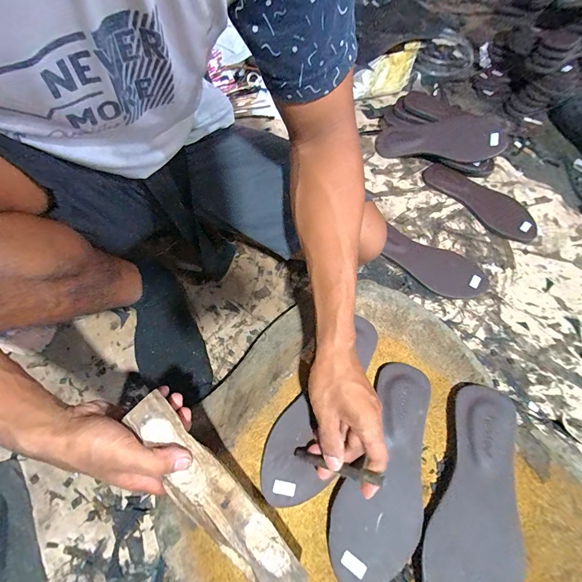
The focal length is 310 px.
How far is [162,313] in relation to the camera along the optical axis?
1.632 feet

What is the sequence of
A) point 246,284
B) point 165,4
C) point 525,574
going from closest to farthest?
point 165,4
point 525,574
point 246,284

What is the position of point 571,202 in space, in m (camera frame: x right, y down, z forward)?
(0.594, -0.188, 0.649)

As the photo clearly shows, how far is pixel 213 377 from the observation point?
47.8 cm

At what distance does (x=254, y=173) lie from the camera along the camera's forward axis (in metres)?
0.44

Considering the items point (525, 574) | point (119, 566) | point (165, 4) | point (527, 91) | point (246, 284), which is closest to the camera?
point (165, 4)

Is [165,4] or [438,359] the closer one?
[165,4]

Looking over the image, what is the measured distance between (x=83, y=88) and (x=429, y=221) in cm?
58.2

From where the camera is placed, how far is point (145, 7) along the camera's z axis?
17.9 centimetres

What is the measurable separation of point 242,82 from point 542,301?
0.85 m

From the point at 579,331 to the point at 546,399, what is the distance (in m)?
0.16

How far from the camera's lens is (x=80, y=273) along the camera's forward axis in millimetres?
279

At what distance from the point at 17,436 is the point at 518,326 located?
26.55 inches

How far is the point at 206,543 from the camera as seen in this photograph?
13.01 inches

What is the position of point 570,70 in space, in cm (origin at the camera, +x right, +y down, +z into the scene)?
(63.6, -50.2, 69.8)

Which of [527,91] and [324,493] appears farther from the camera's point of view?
[527,91]

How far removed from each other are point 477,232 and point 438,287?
0.17m

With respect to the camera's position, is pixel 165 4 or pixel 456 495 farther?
pixel 456 495

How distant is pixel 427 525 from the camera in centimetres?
33.5

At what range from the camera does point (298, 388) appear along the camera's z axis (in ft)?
1.31

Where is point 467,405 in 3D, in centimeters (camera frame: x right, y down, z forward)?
(21.6, 14.0, 37.4)

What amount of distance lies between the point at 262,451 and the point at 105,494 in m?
0.24

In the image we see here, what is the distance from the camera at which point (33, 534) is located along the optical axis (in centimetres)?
38.8
